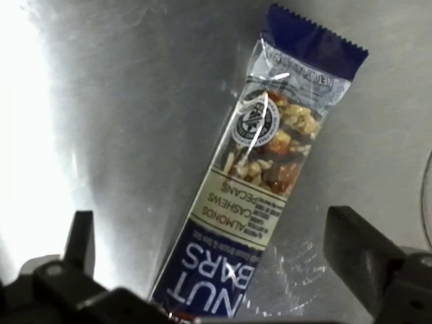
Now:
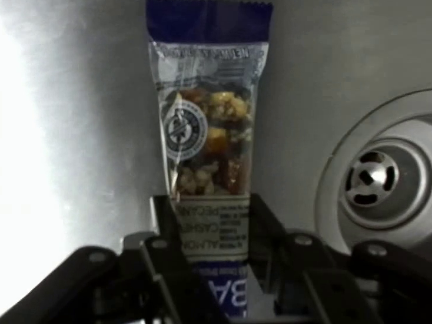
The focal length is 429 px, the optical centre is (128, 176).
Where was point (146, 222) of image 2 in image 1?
hidden
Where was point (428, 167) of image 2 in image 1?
out of view
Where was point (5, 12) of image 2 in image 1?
[83, 0]
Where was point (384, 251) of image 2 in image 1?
on the gripper
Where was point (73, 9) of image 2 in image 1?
out of view
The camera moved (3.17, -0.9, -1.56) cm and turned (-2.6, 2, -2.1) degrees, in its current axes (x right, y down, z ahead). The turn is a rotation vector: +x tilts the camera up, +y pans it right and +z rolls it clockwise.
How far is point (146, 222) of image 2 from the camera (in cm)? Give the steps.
In image 1: hidden, so can't triangulate
Depth ≈ 21.0 cm
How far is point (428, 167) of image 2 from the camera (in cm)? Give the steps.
In image 1: out of view, so can't triangulate
Depth ≈ 24.1 cm
